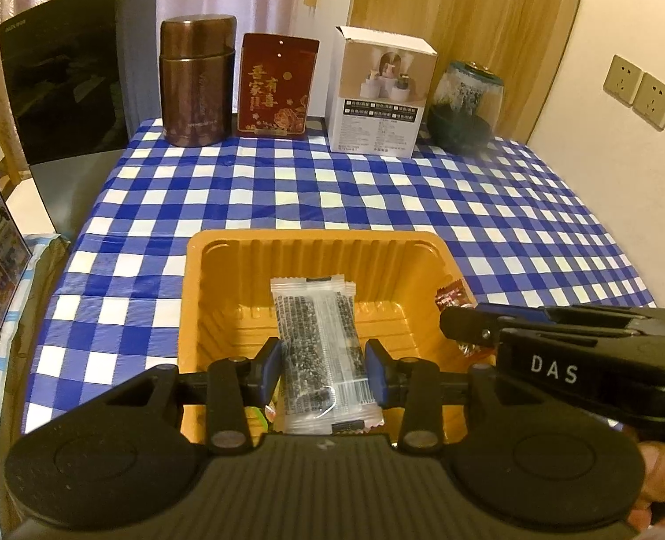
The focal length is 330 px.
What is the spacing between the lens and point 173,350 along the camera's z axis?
0.764ft

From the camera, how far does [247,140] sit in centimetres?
46.8

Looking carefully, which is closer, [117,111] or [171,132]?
[171,132]

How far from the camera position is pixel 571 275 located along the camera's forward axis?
14.95 inches

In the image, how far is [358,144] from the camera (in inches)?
18.79

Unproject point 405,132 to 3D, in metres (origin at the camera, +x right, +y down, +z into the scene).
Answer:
(0.114, -0.211, 0.466)

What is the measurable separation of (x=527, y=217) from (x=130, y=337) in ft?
1.79

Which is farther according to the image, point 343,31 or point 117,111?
point 117,111

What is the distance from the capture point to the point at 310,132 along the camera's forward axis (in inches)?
20.15

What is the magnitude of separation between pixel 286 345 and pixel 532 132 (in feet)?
2.73

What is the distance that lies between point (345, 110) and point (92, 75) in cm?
51.4

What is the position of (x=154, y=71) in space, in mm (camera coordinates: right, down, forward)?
(-468, -524, 655)

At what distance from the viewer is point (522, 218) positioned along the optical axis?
17.49 inches

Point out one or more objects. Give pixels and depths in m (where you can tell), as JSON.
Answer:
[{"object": "red box", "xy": [277, 88], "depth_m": 0.418}, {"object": "white carton", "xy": [378, 93], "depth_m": 0.413}, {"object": "orange plastic tray", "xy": [316, 247], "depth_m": 0.257}, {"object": "red candy", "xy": [453, 295], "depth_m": 0.191}, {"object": "brown tin", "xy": [197, 82], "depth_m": 0.370}, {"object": "glass jar", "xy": [466, 101]}]

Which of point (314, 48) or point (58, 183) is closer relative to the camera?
point (314, 48)

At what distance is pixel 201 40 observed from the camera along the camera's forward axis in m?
0.33

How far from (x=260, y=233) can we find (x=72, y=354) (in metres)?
0.20

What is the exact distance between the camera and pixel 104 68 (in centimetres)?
42.8
